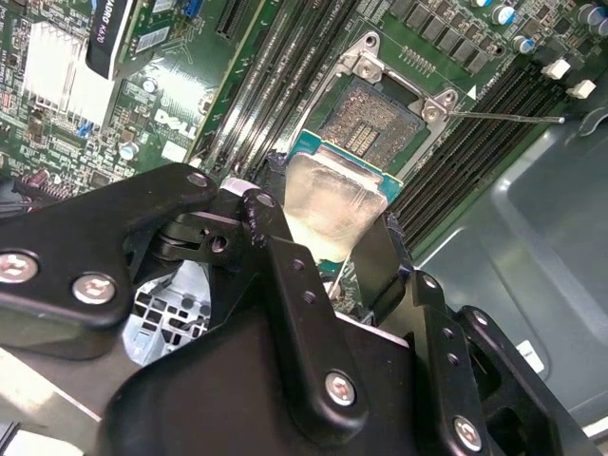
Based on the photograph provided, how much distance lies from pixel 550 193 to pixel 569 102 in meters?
0.052

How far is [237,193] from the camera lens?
119mm

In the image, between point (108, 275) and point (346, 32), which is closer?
point (108, 275)

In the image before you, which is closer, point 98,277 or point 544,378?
point 98,277

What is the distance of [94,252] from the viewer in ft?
0.218

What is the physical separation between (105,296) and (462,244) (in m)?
0.233

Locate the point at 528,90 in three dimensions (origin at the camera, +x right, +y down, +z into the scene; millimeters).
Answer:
(126, -75, 208)

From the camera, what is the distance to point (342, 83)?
208 millimetres

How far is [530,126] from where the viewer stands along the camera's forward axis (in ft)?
0.718

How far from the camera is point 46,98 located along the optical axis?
0.211 m

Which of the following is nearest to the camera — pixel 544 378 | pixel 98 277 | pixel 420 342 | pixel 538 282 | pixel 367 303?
pixel 98 277

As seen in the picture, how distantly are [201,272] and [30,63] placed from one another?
0.178 m

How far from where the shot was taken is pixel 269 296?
8.0 centimetres

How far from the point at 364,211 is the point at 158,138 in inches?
5.81

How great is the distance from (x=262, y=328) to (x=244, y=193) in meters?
0.051

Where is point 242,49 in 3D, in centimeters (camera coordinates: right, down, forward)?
(-2.7, -8.2, 17.3)

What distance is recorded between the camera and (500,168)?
237mm

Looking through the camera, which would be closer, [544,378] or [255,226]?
[255,226]

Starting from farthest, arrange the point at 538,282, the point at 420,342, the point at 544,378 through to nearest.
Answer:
the point at 538,282 > the point at 544,378 > the point at 420,342

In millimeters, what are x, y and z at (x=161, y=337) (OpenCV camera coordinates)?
(-109, 87, 292)

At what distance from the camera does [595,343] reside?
6.01 inches

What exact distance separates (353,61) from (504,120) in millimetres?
96

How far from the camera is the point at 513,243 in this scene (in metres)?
0.212
